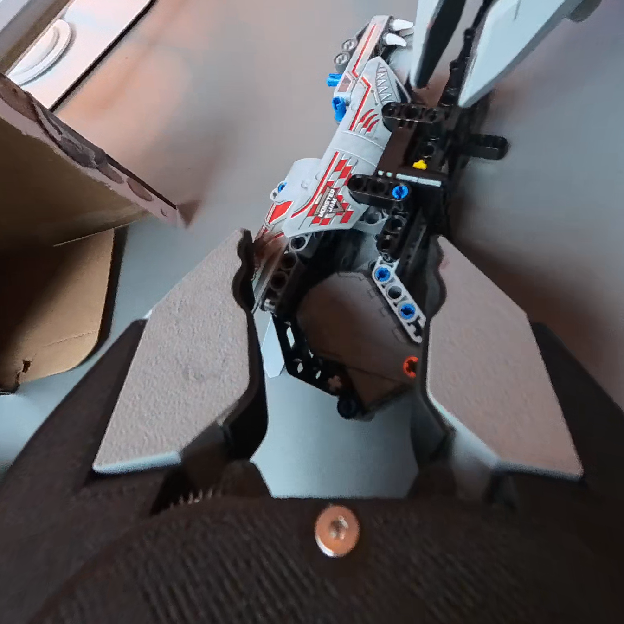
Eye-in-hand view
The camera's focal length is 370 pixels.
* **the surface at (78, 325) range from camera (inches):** 8.7
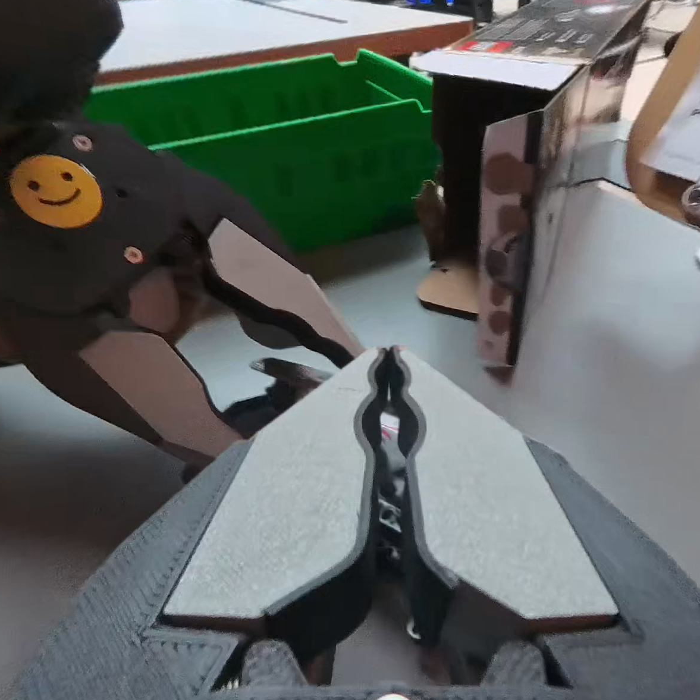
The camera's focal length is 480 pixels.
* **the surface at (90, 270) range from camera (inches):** 7.0
